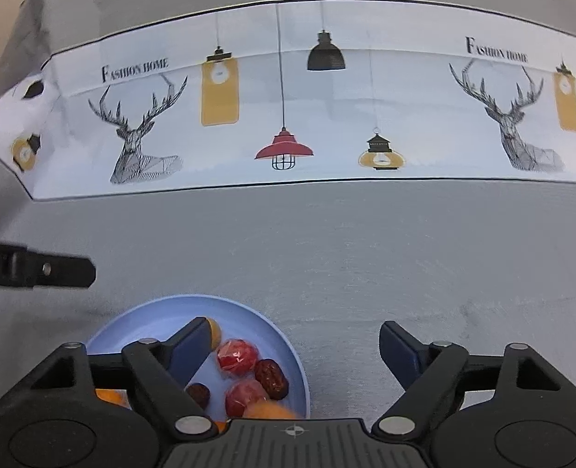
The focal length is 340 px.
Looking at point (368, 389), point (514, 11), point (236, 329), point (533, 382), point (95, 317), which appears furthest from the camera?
point (514, 11)

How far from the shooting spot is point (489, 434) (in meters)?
0.048

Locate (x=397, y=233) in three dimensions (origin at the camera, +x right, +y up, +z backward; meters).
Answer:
(0.119, 0.001, -0.366)

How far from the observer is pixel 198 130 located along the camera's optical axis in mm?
517

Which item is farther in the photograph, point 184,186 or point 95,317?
point 184,186

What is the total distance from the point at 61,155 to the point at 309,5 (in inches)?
20.00

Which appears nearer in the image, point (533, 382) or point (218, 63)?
point (533, 382)

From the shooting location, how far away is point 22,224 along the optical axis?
43.1 cm

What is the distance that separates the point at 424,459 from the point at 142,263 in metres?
0.370

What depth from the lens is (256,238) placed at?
0.380m

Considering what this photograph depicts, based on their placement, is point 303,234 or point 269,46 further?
point 269,46

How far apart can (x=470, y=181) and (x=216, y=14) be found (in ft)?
1.526

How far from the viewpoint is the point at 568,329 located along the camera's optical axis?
0.241 m

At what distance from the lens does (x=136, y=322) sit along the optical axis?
284 mm

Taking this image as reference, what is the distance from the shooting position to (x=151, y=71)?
0.513 metres

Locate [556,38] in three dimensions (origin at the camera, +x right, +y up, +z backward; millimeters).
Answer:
(495, 369, -417)

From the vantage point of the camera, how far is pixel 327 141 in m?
0.492

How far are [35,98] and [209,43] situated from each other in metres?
0.358

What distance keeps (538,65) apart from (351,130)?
0.385 m

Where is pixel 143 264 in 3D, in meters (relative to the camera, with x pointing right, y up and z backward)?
(-0.161, -0.033, -0.364)

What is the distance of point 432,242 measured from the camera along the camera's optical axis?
1.147 feet

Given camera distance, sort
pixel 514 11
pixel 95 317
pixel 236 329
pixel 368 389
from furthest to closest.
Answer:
pixel 514 11 > pixel 95 317 > pixel 236 329 > pixel 368 389

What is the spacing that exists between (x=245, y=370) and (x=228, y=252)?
152 mm
